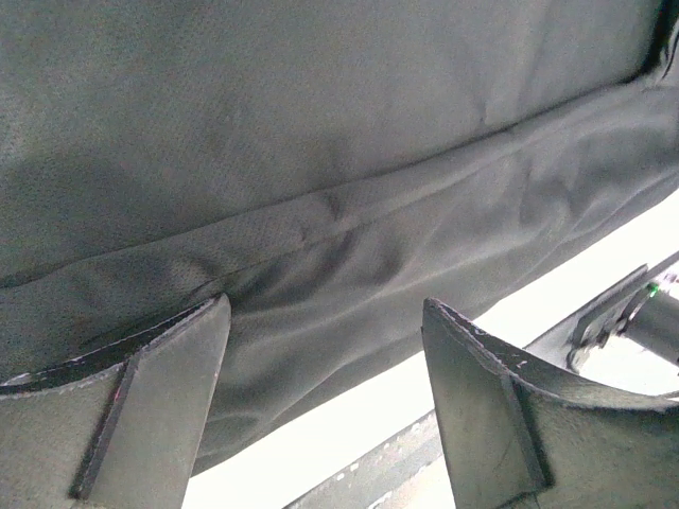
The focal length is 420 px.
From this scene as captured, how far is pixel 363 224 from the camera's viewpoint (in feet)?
0.531

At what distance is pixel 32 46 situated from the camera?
0.089 metres

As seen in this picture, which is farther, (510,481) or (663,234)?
(663,234)

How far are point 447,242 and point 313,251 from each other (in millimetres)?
72

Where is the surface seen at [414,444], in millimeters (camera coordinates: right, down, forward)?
(57, 140, 307)

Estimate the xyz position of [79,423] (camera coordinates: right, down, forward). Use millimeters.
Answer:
(-42, 27, 67)

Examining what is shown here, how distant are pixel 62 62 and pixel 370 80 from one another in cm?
8.6

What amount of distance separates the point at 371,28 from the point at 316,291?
0.303 ft

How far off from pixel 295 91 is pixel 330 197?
0.128 ft

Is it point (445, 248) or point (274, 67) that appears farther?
point (445, 248)

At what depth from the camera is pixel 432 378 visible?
0.133m

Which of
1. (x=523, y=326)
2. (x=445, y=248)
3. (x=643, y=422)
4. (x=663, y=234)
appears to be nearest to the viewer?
(x=643, y=422)

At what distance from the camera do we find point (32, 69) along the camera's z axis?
9.1 cm

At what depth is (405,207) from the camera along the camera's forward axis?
171 millimetres

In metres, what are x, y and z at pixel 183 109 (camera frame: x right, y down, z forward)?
(-0.042, -0.040, 0.111)

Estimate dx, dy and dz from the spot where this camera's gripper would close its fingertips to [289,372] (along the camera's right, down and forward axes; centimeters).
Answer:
(-1.5, 3.1, 2.5)

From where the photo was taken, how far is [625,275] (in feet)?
1.294

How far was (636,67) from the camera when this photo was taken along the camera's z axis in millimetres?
222

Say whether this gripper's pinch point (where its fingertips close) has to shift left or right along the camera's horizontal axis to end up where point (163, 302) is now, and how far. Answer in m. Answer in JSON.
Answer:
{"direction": "left", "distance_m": 0.049}

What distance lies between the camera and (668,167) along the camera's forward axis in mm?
283

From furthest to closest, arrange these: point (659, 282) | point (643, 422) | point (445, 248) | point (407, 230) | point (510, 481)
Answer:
point (659, 282) > point (445, 248) > point (407, 230) > point (510, 481) > point (643, 422)

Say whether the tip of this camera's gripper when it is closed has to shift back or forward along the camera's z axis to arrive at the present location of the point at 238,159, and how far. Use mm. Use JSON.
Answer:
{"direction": "back", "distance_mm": 24}

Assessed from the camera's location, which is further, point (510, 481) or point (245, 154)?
point (245, 154)

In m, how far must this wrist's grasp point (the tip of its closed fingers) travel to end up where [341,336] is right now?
0.041

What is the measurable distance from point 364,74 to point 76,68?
0.081 m

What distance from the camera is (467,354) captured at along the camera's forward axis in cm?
9.6

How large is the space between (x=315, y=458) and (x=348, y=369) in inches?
2.96
